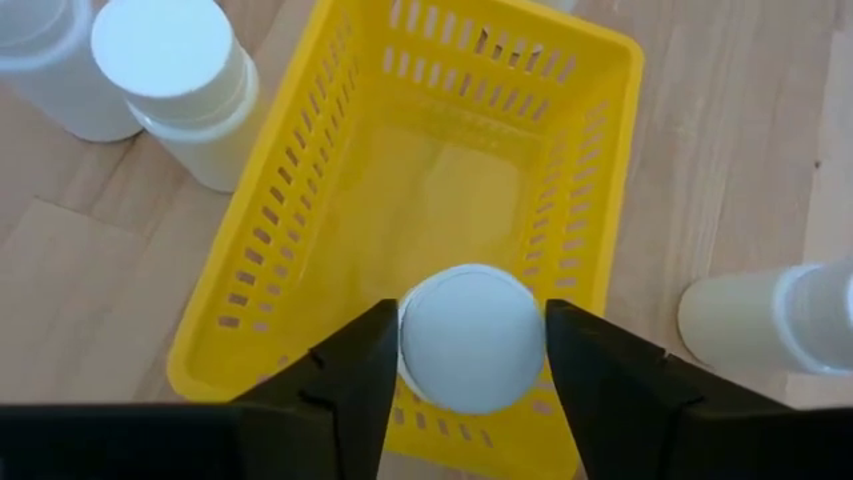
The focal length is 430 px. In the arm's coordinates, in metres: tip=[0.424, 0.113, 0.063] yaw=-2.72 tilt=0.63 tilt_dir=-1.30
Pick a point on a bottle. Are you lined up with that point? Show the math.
Bottle: at (169, 54)
Spot straight below the gripper: (469, 314)
Offset right in the image ≈ -0.080 m
Offset up in the image ≈ 0.068 m
Image right, in the arm's axes = (cos(yaw), sin(yaw)) = (cos(-2.72), sin(-2.72)) = (-0.912, -0.409)
Image up, in the arm's axes = (-sin(yaw), cos(yaw)) = (0.409, -0.912)
Move = offset right · image right + offset up · image up = -0.080 · (-0.912, -0.409) + 0.068 · (0.409, -0.912) = (0.101, -0.029) m
New position = tip + move = (0.424, 0.113) + (0.101, -0.029) = (0.525, 0.084) m
Distance to move = √(0.101² + (-0.029)²) = 0.105 m
Lined up (within 0.02 m)? 0.105 ≥ 0.02, so no
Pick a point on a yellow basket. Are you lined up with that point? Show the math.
Yellow basket: at (440, 162)
Spot straight below the gripper: (469, 314)
Offset right in the image ≈ 0.003 m
Offset up in the image ≈ 0.074 m
Image right, in the arm's axes = (cos(yaw), sin(yaw)) = (cos(-2.72), sin(-2.72)) = (-0.912, -0.409)
Image up, in the arm's axes = (-sin(yaw), cos(yaw)) = (0.409, -0.912)
Move = offset right · image right + offset up · image up = 0.003 · (-0.912, -0.409) + 0.074 · (0.409, -0.912) = (0.028, -0.069) m
New position = tip + move = (0.424, 0.113) + (0.028, -0.069) = (0.452, 0.044) m
Distance to move = √(0.028² + (-0.069)²) = 0.074 m
Lined up (within 0.02 m)? 0.074 ≥ 0.02, so no
